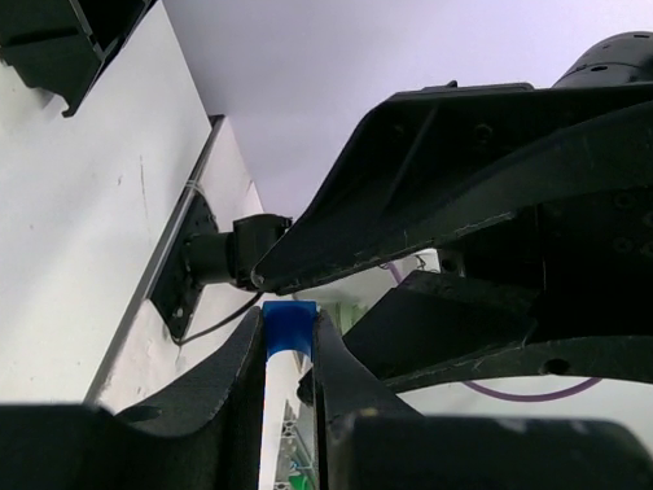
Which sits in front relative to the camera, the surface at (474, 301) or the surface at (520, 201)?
the surface at (520, 201)
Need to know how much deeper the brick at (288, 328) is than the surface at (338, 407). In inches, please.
2.5 in
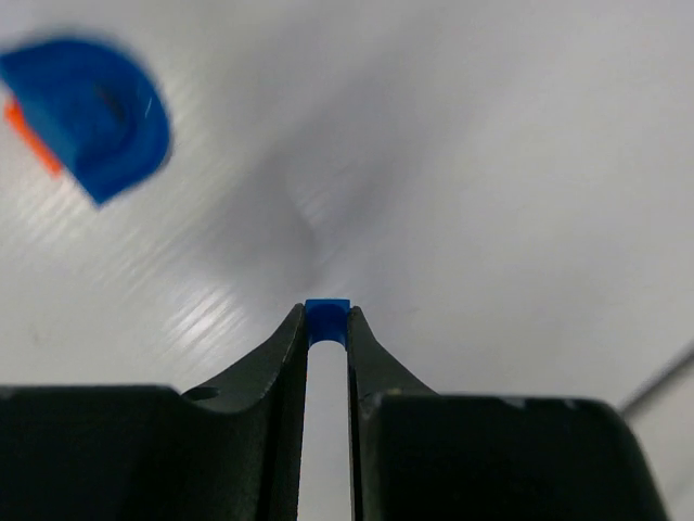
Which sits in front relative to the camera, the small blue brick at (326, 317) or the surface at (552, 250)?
the small blue brick at (326, 317)
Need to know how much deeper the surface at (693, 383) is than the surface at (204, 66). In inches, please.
4.9 in
